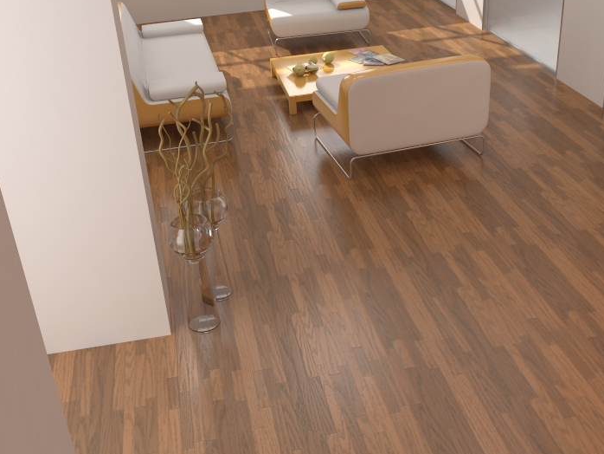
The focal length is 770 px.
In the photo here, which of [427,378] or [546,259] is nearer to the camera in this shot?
[427,378]

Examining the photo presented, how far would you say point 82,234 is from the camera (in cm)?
317

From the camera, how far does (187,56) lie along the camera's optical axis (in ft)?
19.9

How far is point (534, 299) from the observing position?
355 cm

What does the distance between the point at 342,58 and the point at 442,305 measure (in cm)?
342

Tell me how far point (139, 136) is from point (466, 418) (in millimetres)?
1765

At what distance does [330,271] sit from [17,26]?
1.88 m

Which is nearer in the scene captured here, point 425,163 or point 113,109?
point 113,109

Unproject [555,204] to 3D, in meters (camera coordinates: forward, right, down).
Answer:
(4.32, 1.42, -0.12)

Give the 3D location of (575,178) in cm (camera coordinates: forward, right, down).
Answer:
(460, 162, -29)

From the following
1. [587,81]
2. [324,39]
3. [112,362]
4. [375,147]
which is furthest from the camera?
[324,39]

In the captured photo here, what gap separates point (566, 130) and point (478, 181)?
39.7 inches

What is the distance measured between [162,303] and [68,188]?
0.68 metres

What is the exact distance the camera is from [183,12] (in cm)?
863

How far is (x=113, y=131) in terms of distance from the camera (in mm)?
2986

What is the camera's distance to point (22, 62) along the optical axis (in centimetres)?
280

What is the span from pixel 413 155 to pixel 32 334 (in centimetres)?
432

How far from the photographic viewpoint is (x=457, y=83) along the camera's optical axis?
461cm

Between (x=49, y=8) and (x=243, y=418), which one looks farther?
(x=243, y=418)

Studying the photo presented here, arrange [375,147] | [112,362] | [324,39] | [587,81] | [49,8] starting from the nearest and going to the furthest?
[49,8] → [112,362] → [375,147] → [587,81] → [324,39]

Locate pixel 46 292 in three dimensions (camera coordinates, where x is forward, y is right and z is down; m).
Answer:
(3.27, -1.09, 0.28)

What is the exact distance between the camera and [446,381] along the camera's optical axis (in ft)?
10.2

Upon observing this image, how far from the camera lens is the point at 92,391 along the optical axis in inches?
125
